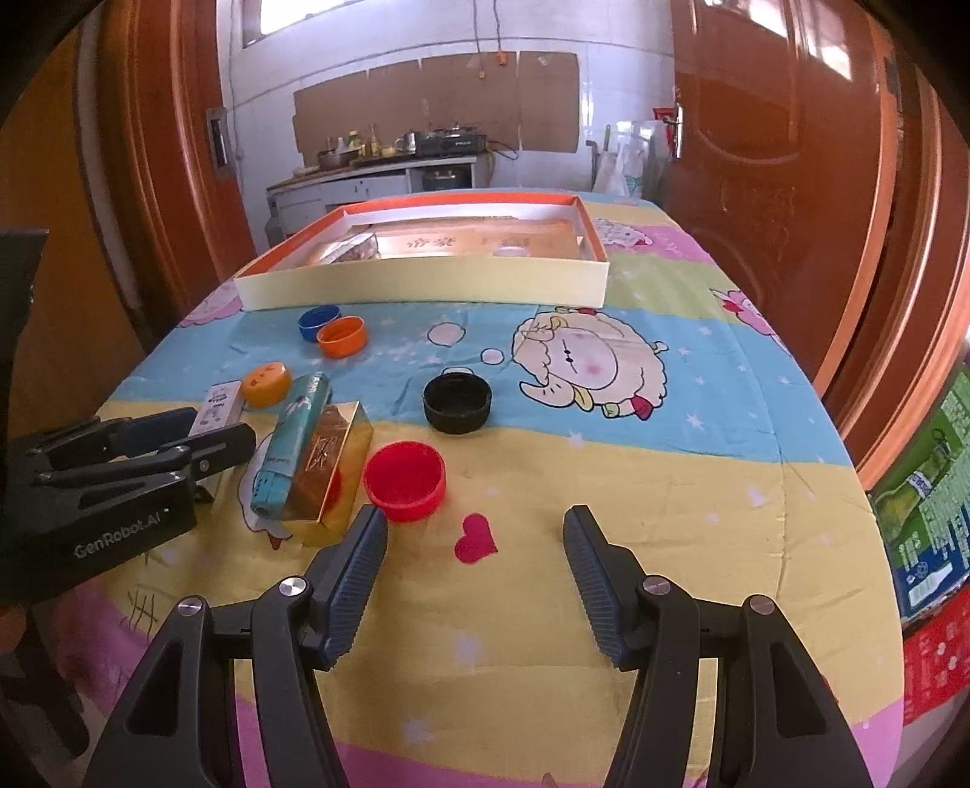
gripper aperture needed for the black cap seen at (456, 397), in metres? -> 0.029m
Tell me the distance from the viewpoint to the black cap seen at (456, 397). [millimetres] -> 164mm
